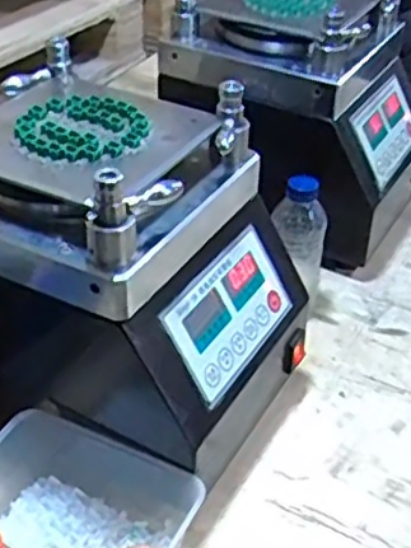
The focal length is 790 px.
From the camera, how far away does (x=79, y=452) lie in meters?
0.66

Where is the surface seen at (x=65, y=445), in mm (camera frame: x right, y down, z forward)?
(-116, 143, 661)

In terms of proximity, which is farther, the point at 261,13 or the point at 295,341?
the point at 261,13

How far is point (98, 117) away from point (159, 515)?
1.094 feet

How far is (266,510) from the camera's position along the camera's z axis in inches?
26.66

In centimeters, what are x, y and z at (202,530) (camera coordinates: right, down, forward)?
(-0.2, 21.4, 65.9)

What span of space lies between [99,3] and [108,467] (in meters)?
1.09

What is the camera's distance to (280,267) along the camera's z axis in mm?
728

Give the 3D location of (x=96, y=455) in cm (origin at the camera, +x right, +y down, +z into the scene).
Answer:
(-9.0, 15.1, 65.7)

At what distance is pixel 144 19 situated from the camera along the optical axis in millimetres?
1718

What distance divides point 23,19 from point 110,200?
3.110 feet

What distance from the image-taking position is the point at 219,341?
0.64 meters

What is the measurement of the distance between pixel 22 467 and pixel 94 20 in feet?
3.35

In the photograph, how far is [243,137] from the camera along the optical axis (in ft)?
2.20

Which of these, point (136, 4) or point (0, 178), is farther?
point (136, 4)

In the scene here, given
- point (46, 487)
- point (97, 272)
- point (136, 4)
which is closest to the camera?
point (97, 272)

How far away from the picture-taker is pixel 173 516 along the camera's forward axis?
653 mm

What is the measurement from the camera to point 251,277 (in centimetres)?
69.3

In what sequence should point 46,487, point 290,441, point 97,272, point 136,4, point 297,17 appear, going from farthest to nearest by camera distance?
1. point 136,4
2. point 297,17
3. point 290,441
4. point 46,487
5. point 97,272

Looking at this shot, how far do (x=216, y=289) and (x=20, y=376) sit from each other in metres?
0.19

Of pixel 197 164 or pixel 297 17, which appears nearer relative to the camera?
pixel 197 164

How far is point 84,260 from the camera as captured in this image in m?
0.56

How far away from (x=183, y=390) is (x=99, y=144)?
7.93 inches
